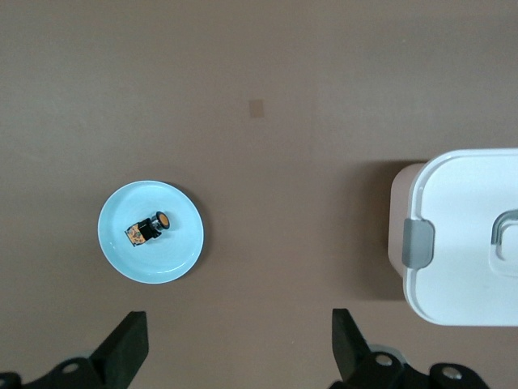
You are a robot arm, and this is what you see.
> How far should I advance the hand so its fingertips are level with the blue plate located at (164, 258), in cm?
39.8 cm.
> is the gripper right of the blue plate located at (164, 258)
Yes.
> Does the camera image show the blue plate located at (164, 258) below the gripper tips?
No.
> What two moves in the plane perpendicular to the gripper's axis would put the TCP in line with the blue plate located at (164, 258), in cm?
Left by 16.6 cm and down by 8.3 cm.
